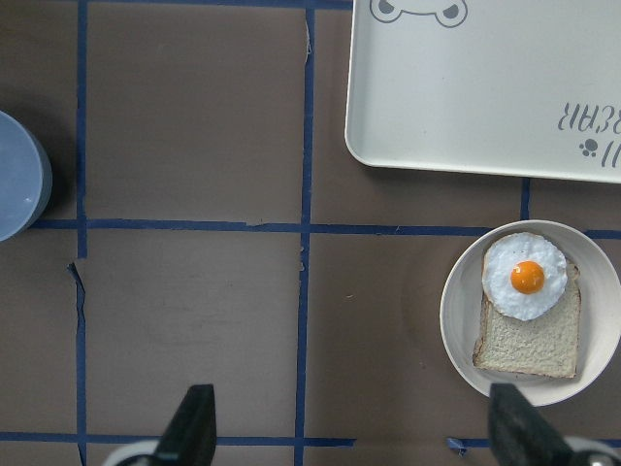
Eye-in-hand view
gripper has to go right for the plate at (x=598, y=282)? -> yes
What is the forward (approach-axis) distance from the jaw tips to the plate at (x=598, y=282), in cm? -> 31.9 cm
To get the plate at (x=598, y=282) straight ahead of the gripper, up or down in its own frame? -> down
